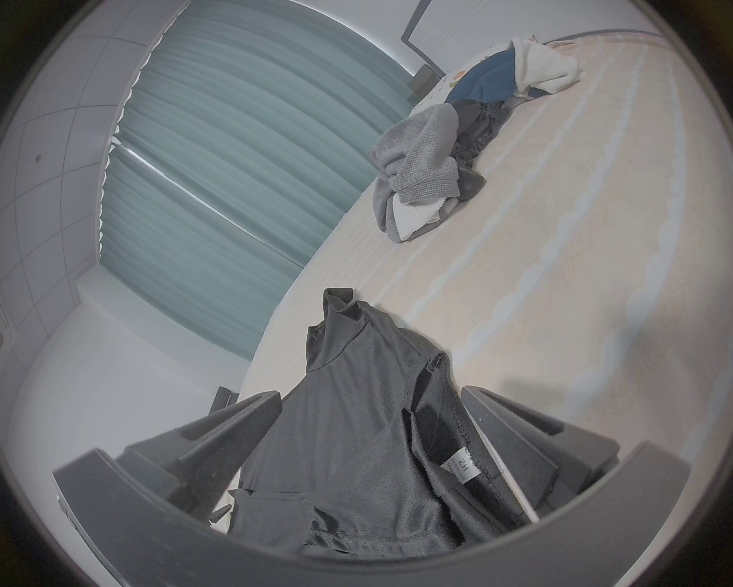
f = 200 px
How far is point (x=459, y=149) from me, looking through this camera in mm?
253 mm
Is point (x=281, y=154) nearer to the camera than point (x=417, y=330), or the other way round?
point (x=417, y=330)
Of the two, point (x=494, y=218) and point (x=285, y=210), which one is farther back?
point (x=285, y=210)
How far is point (x=285, y=210) located from point (x=459, y=149) in mm?
1412 mm
